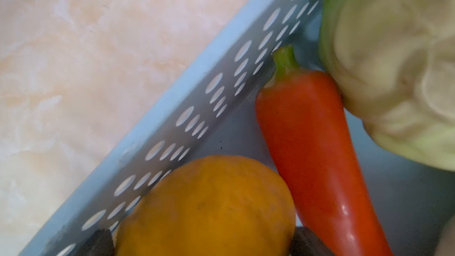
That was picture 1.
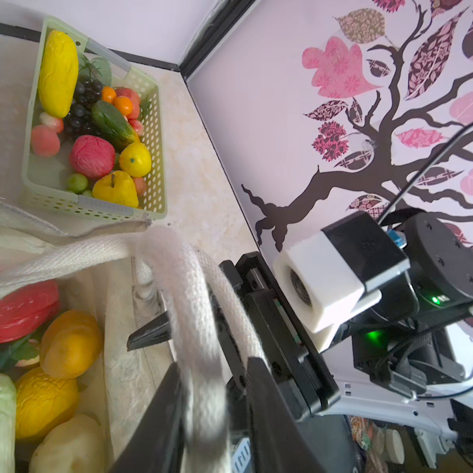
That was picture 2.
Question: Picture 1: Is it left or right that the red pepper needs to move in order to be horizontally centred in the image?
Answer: left

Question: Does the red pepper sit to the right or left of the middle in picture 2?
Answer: left

